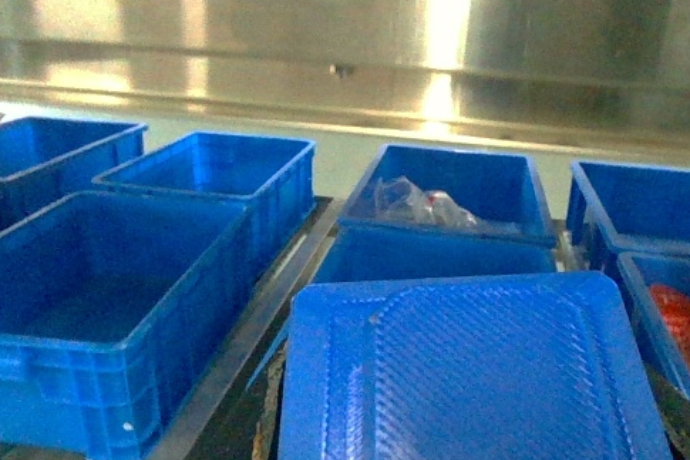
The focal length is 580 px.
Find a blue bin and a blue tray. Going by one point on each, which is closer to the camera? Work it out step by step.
Blue bin: at (97, 348), depth ~ 55.7 cm
Blue tray: at (480, 413), depth ~ 6.7 cm
Depths: 6.7 < 55.7
Closer to the camera: blue tray
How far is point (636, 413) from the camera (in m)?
0.07
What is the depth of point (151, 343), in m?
0.63
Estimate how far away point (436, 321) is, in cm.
7.4
